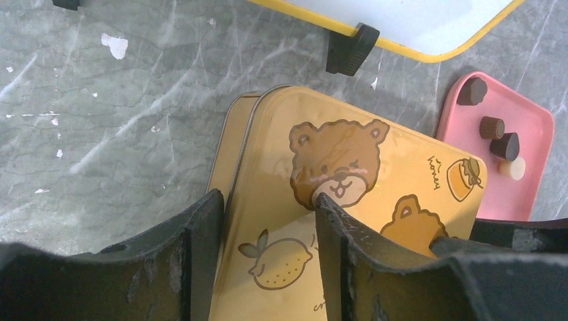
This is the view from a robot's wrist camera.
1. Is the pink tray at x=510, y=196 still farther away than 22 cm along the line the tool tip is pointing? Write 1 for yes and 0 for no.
0
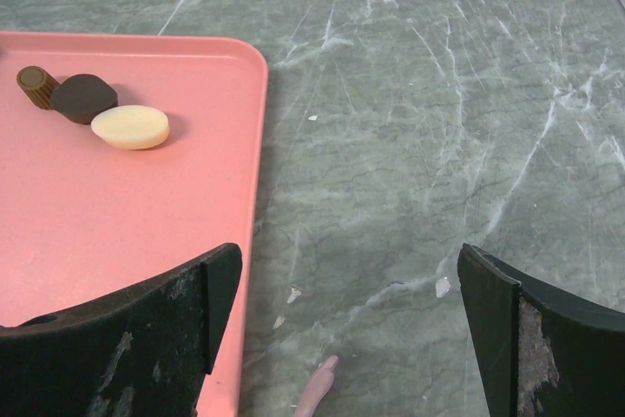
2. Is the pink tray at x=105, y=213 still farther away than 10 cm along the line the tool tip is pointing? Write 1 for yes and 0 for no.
0
